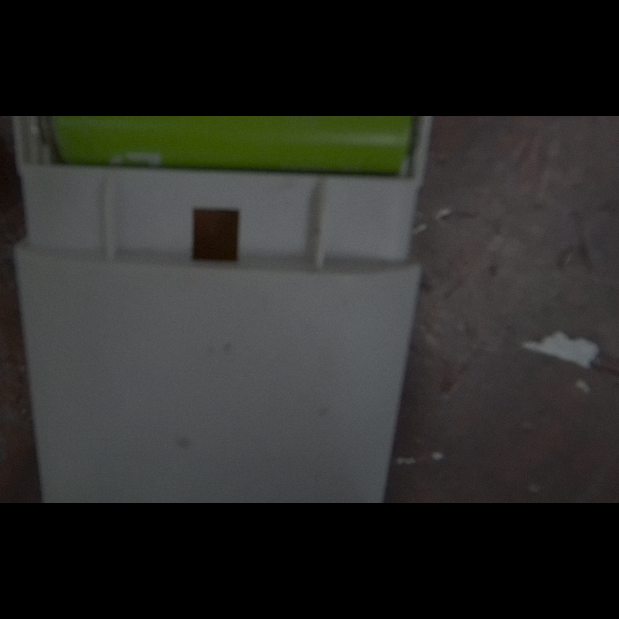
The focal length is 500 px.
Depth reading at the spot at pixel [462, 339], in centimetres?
8.8
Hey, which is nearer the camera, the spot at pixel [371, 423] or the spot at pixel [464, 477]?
spot at pixel [371, 423]
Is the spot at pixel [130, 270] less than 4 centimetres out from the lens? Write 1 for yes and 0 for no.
0
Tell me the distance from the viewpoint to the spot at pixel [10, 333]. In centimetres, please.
8.2
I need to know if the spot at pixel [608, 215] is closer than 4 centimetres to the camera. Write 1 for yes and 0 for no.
0
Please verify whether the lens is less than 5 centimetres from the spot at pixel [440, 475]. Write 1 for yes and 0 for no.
0
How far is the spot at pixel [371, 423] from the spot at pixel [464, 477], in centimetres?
3.3
